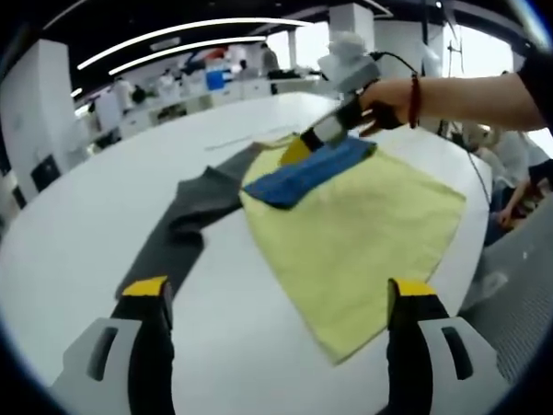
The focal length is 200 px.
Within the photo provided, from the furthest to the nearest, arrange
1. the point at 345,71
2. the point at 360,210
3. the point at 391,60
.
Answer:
1. the point at 391,60
2. the point at 360,210
3. the point at 345,71

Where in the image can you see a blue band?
(312, 171)

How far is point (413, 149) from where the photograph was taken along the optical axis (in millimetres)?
412

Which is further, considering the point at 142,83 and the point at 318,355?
the point at 142,83

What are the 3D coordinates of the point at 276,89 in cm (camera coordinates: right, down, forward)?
(-0.3, -227.5, 330.7)

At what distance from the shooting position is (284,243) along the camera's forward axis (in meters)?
0.224

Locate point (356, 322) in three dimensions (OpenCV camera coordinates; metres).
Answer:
(0.072, 0.105, 0.145)

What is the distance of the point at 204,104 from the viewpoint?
232.3 centimetres

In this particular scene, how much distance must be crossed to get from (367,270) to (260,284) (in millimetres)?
113

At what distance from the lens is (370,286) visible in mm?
171

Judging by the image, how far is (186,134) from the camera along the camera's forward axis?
1.966 ft

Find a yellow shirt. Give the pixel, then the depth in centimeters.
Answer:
[362, 231], 22.8 centimeters

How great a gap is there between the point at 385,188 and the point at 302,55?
602.7 cm

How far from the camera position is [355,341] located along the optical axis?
13.1 cm

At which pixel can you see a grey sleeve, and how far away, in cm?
(183, 225), 23.6 cm

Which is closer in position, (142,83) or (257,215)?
(257,215)

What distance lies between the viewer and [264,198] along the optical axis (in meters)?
0.281

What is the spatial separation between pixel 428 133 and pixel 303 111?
1.641 ft

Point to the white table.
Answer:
[86,222]

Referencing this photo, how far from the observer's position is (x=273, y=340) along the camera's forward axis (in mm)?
142

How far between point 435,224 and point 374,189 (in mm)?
118
